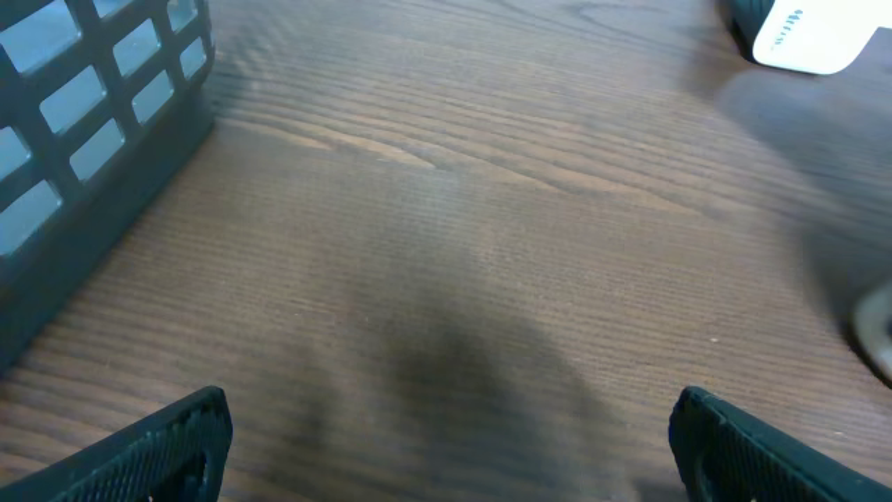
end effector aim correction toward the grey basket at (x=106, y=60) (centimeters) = 12.1 to the left, 6.3 up
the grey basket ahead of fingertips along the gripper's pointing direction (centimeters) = 10.0
